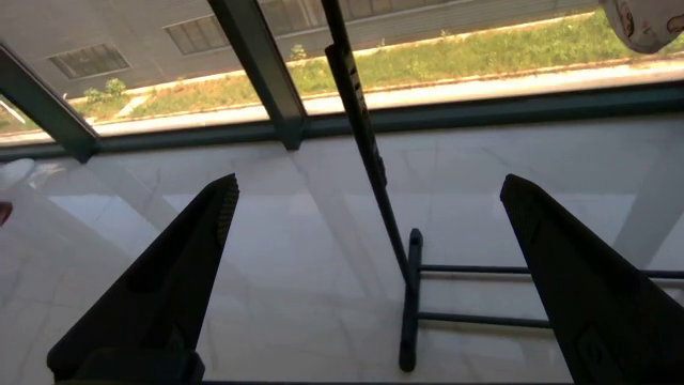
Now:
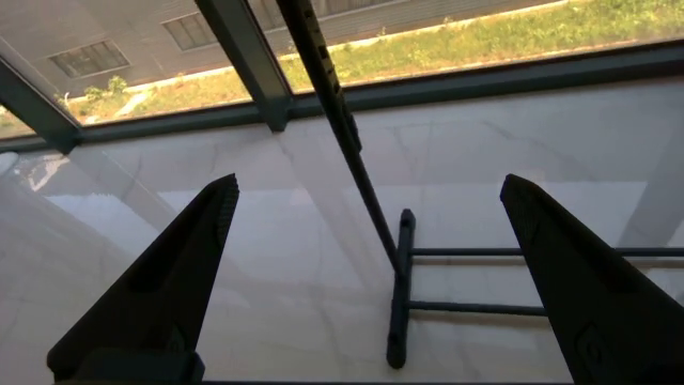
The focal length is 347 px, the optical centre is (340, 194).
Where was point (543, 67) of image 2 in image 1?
[540, 96]
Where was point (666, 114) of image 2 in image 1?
[653, 149]
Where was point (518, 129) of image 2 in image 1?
[516, 157]
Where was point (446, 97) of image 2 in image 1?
[447, 121]
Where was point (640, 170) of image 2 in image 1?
[628, 204]
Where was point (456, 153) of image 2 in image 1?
[457, 178]
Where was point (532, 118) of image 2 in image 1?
[529, 146]
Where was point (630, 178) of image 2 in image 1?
[619, 211]
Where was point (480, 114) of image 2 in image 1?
[479, 140]
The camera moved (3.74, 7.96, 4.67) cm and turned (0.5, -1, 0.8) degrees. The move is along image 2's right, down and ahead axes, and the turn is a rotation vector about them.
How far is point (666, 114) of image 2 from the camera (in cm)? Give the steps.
Same point in image 1: (653, 149)
Lens distortion: small
With the camera's turn undone = (653, 149) rotated by (-0.5, 1, -0.8) degrees = (663, 147)
Disparity in y = 147 - 114 = 33 px
Pixels from centre = 147 - 194 = -47 px
Depth = (focal length * move down - pixels from centre * move ahead) / disparity = (347 * 7.96 - (-47) * 4.67) / 33 = (2762.12 - (-219.49)) / 33 = 2981.61 / 33 = 90.4 cm
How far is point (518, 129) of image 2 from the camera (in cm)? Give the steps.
Same point in image 1: (516, 157)
Lens distortion: small
With the camera's turn undone = (516, 157) rotated by (-0.5, 1, -0.8) degrees = (523, 157)
Disparity in y = 157 - 129 = 28 px
Pixels from centre = 157 - 194 = -37 px
Depth = (focal length * move down - pixels from centre * move ahead) / disparity = (347 * 7.96 - (-37) * 4.67) / 28 = (2762.12 - (-172.79)) / 28 = 2934.91 / 28 = 104.8 cm
